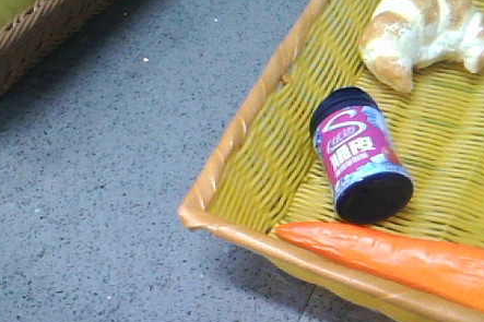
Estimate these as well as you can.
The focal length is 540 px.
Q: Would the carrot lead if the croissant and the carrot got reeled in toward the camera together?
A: yes
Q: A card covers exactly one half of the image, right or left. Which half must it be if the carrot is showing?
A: left
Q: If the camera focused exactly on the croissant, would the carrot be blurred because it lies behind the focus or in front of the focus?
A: in front of the focus
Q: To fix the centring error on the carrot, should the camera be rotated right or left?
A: right
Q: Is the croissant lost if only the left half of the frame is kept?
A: yes
